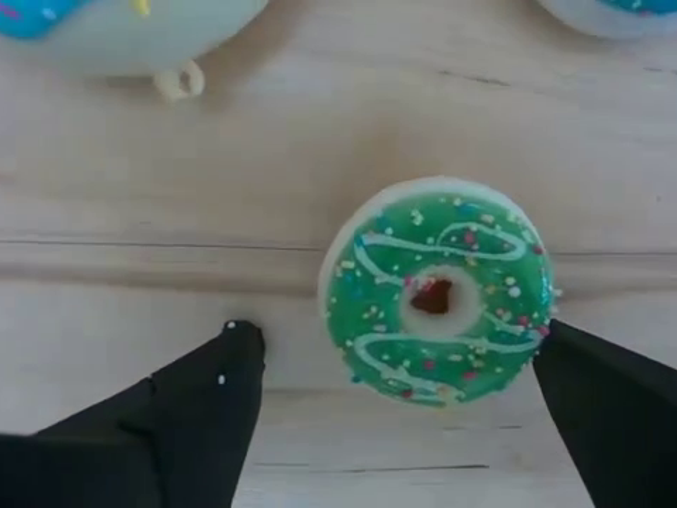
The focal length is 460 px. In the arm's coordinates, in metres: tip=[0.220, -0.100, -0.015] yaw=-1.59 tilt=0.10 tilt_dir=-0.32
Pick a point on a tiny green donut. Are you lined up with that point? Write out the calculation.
Tiny green donut: pixel (440, 233)
Spot straight below the gripper: (398, 336)
Gap right in the picture ≈ 0.004 m
Gap up in the picture ≈ 0.028 m
Picture right, in the arm's axes = (cos(yaw), sin(yaw)) = (cos(-1.59), sin(-1.59)) = (-0.019, -1.000)
Picture up, in the arm's axes = (-sin(yaw), cos(yaw)) = (1.000, -0.019)
Move = gap right · picture right + gap up · picture up = 0.004 · (-0.019, -1.000) + 0.028 · (1.000, -0.019) = (0.028, -0.005) m
Target = tip + move = (0.220, -0.100) + (0.028, -0.005) = (0.248, -0.105) m
Distance to move = √(0.028² + (-0.005)²) = 0.028 m
Lined up (within 0.02 m)? 0.028 ≥ 0.02, so no
